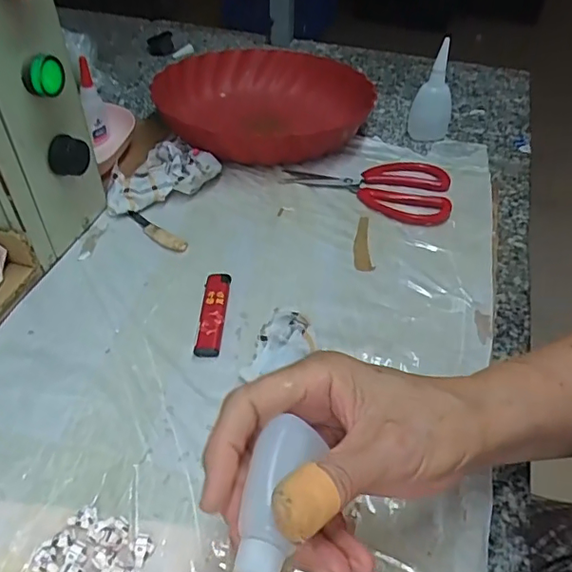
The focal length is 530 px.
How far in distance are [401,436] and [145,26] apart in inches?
35.06

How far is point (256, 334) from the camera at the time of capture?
393mm

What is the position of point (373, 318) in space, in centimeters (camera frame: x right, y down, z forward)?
(6.8, 2.5, 41.4)

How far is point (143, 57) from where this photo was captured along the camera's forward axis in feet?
2.651

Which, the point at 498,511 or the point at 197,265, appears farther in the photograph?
the point at 197,265

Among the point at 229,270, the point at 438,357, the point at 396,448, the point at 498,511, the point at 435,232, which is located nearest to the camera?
the point at 396,448

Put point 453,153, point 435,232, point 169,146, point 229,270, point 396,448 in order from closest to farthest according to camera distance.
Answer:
point 396,448, point 229,270, point 435,232, point 169,146, point 453,153

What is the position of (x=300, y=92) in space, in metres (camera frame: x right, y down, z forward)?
(0.019, -0.246, 0.680)

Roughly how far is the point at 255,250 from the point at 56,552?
0.879 ft

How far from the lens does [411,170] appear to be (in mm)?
557

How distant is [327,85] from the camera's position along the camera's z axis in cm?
66.1

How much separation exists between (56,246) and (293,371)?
308 millimetres

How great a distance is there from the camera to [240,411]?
216 mm

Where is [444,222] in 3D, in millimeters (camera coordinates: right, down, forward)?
(148, -59, 498)

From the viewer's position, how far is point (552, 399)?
10.48 inches

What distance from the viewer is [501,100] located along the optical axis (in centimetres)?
73.1

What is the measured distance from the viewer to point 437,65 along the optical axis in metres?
0.595

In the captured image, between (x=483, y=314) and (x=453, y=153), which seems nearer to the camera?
(x=483, y=314)

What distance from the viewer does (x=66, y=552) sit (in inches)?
11.16

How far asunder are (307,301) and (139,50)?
0.606 meters

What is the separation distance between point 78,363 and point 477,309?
306mm

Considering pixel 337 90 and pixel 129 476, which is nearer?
pixel 129 476

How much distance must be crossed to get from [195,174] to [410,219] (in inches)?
8.30
